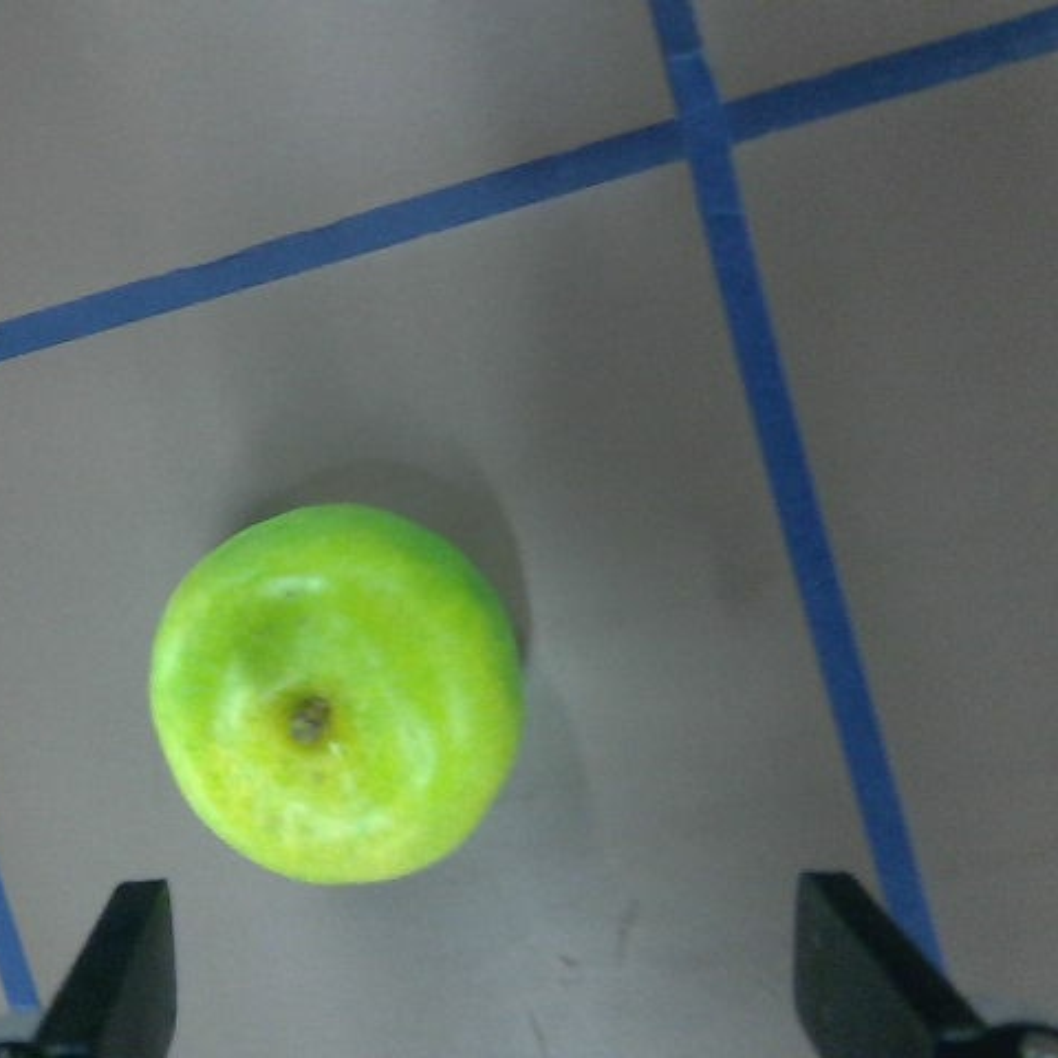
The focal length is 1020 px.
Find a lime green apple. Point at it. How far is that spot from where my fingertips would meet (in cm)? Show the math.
Where the fingertips would meet: at (477, 899), depth ≈ 16.0 cm
Lime green apple: at (336, 693), depth ≈ 21.4 cm
Ahead = object depth - fingertip depth = 21.4 - 16.0 = 5.4 cm
Right of the fingertips ≈ -2.5 cm
Down from the fingertips ≈ -2.4 cm
Straight-line distance = √(ahead² + right² + down²) = √(5.4² + (-2.5)² + (-2.4)²) = 6.4 cm
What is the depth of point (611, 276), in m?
0.244
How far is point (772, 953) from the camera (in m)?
0.257
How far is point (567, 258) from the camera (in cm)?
24.5
